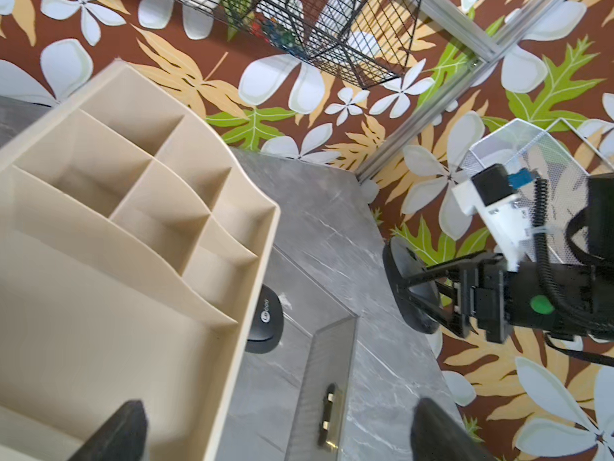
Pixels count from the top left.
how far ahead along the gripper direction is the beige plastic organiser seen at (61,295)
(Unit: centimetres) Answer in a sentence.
The beige plastic organiser seen at (61,295) lies ahead of the gripper tips, along the gripper axis, by 9.2 centimetres.
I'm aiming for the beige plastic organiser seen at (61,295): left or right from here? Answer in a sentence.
Measured against the claw, the beige plastic organiser seen at (61,295) lies left.
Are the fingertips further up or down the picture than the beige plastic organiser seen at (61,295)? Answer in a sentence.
The fingertips are further down in the picture.
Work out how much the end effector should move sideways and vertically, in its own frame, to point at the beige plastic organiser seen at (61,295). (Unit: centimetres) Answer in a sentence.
Aligning the claw with the beige plastic organiser seen at (61,295) in the gripper frame takes 12.2 centimetres left and 2.8 centimetres down.
